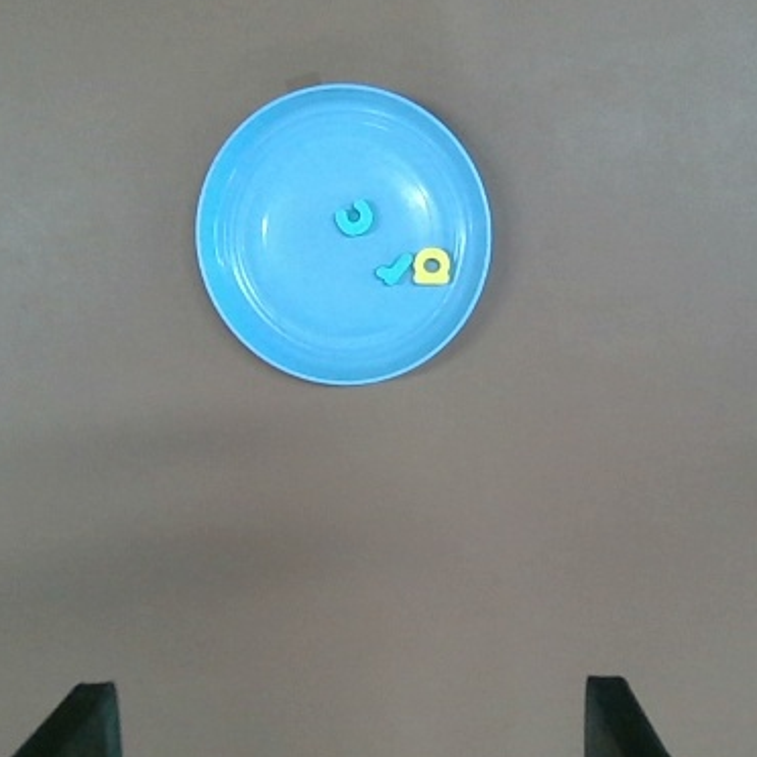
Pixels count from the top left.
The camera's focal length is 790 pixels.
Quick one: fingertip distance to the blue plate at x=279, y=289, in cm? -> Right now, the blue plate at x=279, y=289 is 42.0 centimetres from the gripper tips.
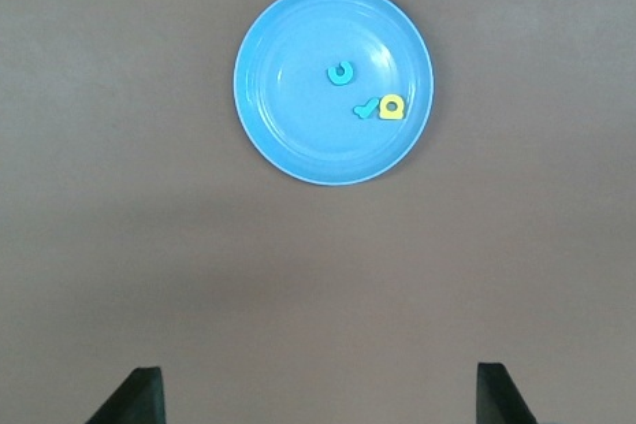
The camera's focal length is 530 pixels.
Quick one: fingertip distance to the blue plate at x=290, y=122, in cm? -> Right now, the blue plate at x=290, y=122 is 40.8 centimetres from the gripper tips.
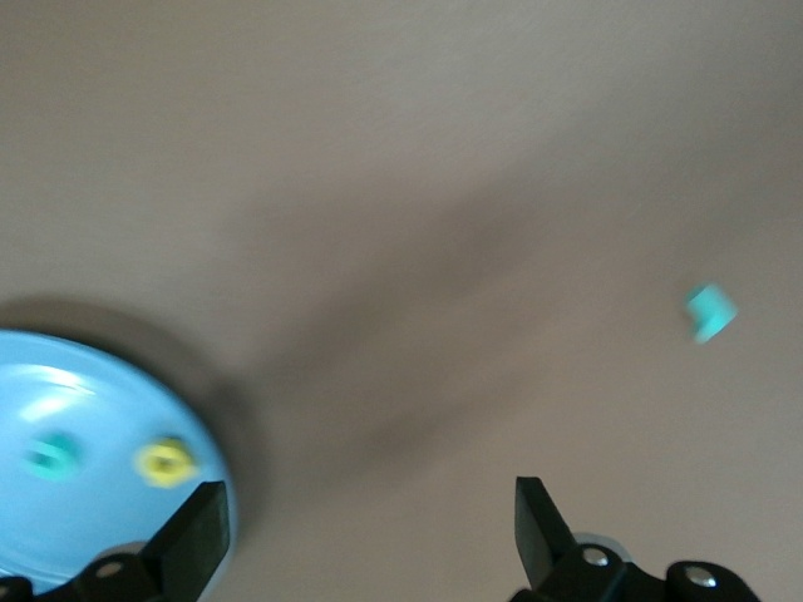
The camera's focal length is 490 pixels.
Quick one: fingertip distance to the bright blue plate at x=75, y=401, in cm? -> Right now, the bright blue plate at x=75, y=401 is 19.4 centimetres from the gripper tips.
